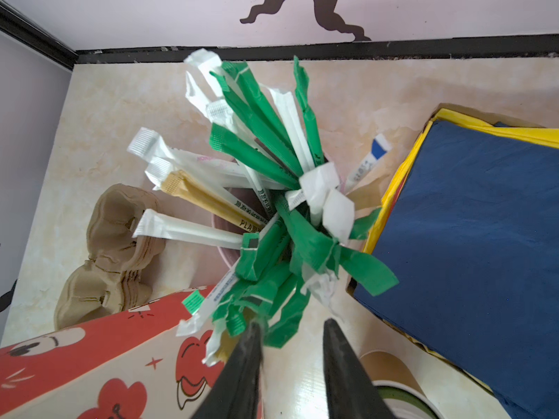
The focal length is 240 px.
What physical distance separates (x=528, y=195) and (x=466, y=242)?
65mm

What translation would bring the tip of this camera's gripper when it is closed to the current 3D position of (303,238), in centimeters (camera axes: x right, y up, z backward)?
(0.7, 3.4, -0.8)

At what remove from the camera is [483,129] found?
0.223 meters

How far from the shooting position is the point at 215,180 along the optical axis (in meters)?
0.168

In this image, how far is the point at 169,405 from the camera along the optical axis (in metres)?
0.165

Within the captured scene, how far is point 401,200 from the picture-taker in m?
0.247

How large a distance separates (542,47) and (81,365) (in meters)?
0.510

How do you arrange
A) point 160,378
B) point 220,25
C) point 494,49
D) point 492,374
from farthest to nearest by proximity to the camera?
1. point 220,25
2. point 494,49
3. point 492,374
4. point 160,378

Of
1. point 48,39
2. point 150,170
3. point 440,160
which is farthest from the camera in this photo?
point 48,39

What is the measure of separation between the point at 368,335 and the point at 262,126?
260 millimetres

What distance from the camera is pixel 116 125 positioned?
454 millimetres

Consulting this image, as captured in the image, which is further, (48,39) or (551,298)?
(48,39)

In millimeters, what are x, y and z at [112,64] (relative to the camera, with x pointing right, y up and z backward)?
(-332, 273, -473)

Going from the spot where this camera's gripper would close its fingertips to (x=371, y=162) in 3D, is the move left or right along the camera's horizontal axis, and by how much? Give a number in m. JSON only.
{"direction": "right", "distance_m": 0.034}

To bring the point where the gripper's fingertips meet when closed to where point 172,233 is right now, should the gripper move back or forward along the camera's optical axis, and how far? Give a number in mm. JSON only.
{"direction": "forward", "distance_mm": 52}

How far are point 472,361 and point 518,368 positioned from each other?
0.108 ft

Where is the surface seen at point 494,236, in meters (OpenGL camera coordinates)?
(0.201, -0.023, -0.210)

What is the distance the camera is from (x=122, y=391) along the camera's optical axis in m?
0.142

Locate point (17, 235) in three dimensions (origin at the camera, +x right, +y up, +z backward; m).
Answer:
(-0.563, -0.051, -0.537)

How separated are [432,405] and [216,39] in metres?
0.523

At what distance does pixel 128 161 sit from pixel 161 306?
12.29 inches

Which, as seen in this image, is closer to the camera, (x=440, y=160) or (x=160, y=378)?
(x=160, y=378)

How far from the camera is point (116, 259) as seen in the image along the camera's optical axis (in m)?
0.340

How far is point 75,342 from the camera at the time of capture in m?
0.160

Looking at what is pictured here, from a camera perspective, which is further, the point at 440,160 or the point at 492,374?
the point at 440,160

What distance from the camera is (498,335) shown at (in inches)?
7.69

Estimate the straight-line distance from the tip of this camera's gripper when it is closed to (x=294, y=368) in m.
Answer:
0.253
